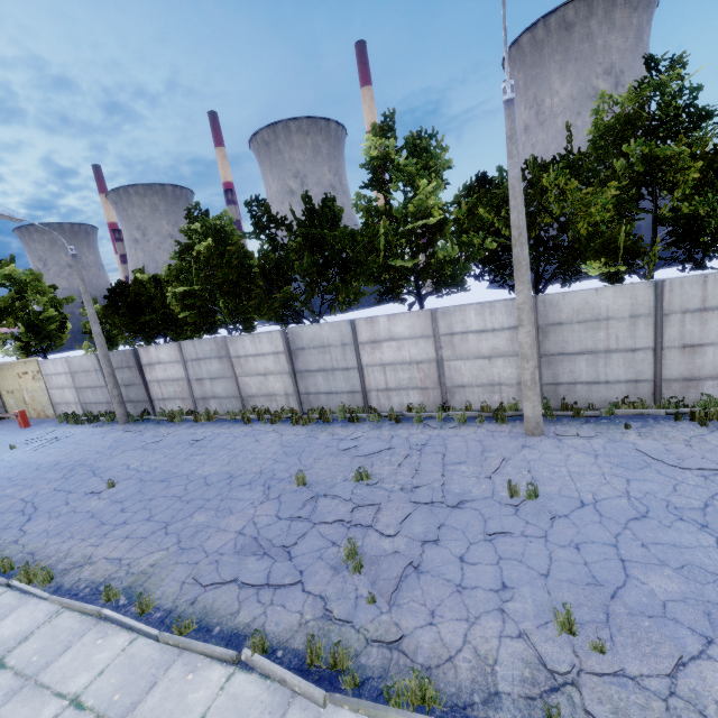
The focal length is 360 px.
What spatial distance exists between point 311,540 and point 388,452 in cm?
374

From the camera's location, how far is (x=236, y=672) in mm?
4895

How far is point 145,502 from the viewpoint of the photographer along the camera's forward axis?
10.0 m

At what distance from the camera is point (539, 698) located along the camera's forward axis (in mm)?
4043

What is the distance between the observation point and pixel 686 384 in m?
9.98

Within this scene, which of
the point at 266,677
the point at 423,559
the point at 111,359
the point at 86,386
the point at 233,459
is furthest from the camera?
the point at 86,386

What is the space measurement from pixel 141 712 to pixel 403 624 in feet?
11.6

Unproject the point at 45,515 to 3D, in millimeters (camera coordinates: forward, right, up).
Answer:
(10211, -8919, -4451)

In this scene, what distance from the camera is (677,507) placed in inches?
257

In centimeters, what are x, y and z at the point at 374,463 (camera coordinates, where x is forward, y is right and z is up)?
(1001, 42, -292)

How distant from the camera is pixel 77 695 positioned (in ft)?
16.2

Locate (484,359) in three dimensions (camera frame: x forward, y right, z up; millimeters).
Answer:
(11914, 4151, -19)

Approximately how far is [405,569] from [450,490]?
2.38m

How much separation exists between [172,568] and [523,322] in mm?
9825

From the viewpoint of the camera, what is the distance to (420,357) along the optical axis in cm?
1272

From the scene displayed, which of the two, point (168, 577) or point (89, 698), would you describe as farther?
point (168, 577)

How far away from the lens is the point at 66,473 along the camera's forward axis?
13.1m

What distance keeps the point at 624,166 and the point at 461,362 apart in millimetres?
8733

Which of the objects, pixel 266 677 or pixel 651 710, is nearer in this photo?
pixel 651 710

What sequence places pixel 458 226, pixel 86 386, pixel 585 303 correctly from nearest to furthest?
pixel 585 303, pixel 458 226, pixel 86 386

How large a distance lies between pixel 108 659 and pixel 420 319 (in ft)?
35.7

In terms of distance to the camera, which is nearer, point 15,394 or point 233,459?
point 233,459

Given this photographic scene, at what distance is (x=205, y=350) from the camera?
1648cm
